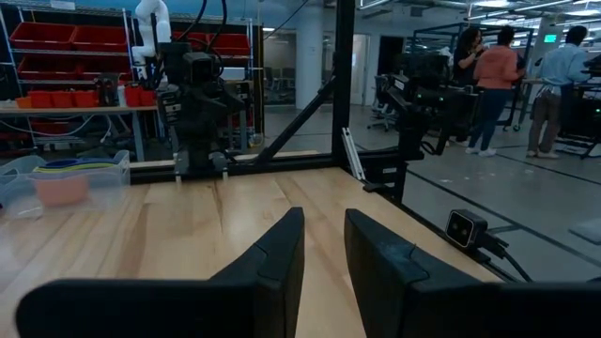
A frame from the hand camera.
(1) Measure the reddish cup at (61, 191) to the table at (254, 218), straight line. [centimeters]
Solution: 35 centimeters
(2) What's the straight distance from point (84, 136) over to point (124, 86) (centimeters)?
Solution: 115 centimeters
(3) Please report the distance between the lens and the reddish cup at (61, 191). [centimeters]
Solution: 54 centimeters
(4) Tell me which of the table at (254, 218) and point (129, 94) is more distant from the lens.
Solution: Point (129, 94)
